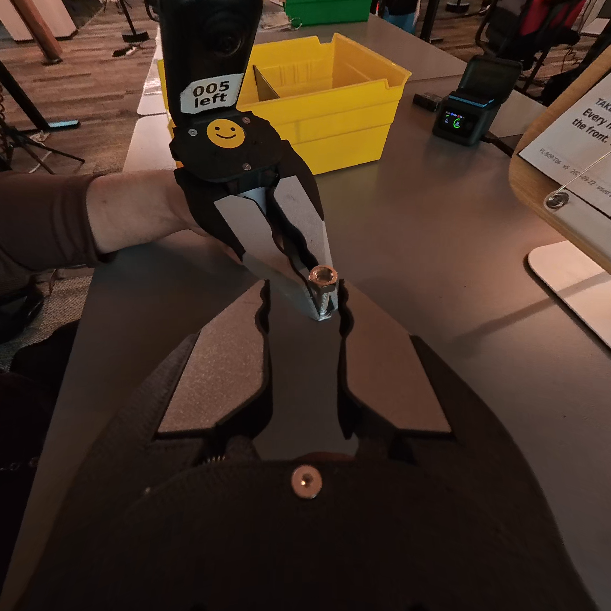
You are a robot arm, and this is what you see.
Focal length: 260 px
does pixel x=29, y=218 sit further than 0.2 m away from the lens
Yes.
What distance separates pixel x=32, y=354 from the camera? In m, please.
0.420 m.
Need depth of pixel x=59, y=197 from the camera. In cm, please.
25.0 cm.
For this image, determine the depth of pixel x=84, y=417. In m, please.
0.198 m.
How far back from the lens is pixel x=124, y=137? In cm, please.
209.3 cm.
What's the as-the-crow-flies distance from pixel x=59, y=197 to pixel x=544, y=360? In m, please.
0.465 m.
